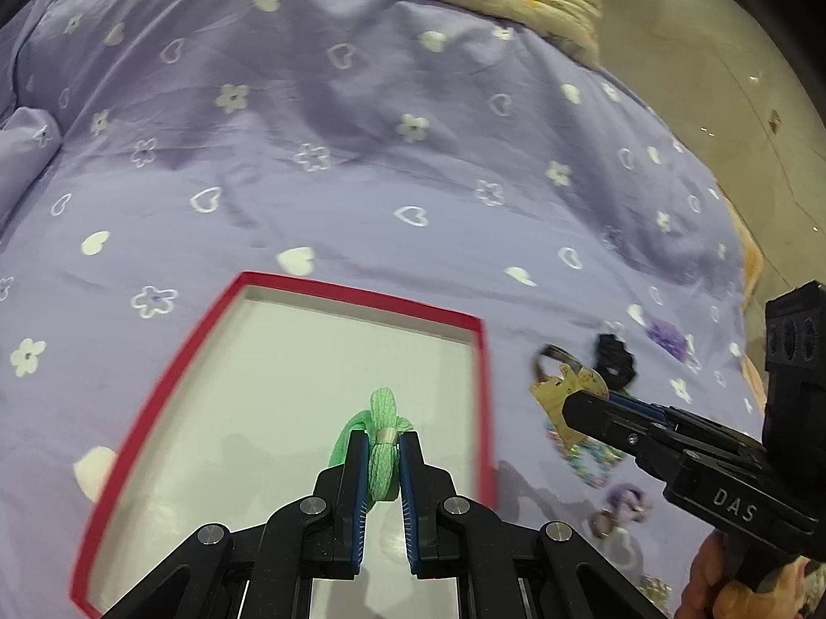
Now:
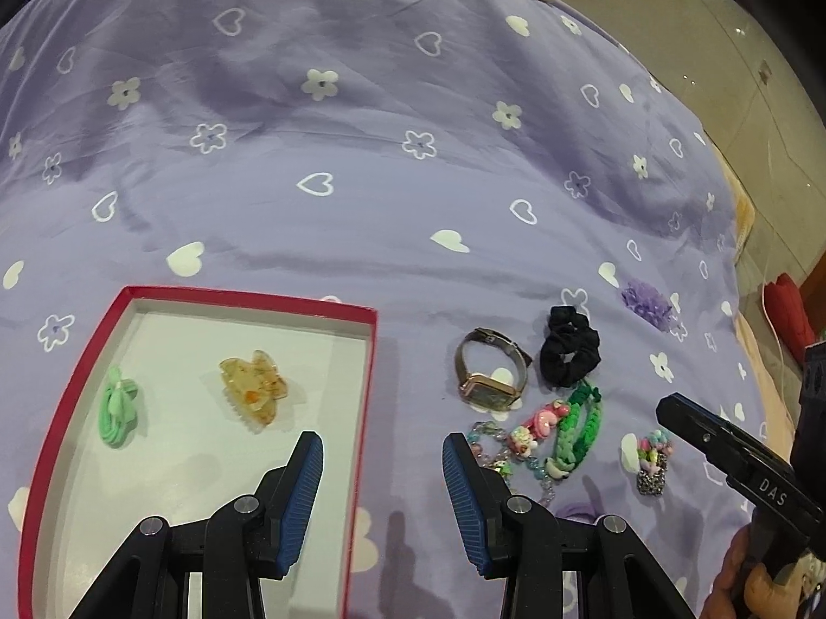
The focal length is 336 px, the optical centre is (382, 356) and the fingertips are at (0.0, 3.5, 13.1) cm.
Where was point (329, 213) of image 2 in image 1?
[423, 241]
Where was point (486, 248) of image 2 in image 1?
[544, 284]
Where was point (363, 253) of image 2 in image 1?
[455, 277]
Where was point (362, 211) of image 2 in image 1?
[450, 243]
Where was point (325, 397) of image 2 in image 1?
[439, 388]
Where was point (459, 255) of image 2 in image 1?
[528, 287]
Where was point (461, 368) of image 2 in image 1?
[540, 374]
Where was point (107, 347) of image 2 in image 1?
[218, 325]
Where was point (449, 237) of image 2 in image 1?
[519, 272]
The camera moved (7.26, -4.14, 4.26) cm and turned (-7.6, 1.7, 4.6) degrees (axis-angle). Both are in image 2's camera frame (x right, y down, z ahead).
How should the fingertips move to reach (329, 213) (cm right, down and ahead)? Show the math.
Match in image 1: (423, 241)
Lens distortion: too large to triangulate
Depth: about 28.7 cm
Right of the camera: about -4.8 cm
Down from the camera: about -13.2 cm
Offset = (right, down, depth) - fingertips = (-4.8, -13.2, 28.7) - (0.0, 3.5, 13.1) = (-4.8, -16.7, 15.6) cm
If I closed now, would that point be between the fingertips? no
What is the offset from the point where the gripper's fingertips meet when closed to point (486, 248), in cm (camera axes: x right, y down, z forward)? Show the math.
Match in image 1: (544, 284)
Lens distortion: too large to triangulate
Depth: about 30.7 cm
Right of the camera: about 10.3 cm
Down from the camera: about -10.6 cm
Offset = (right, down, depth) - fingertips = (10.3, -10.6, 30.7) - (0.0, 3.5, 13.1) = (10.3, -14.1, 17.6) cm
If I closed now, would that point be between the fingertips? no
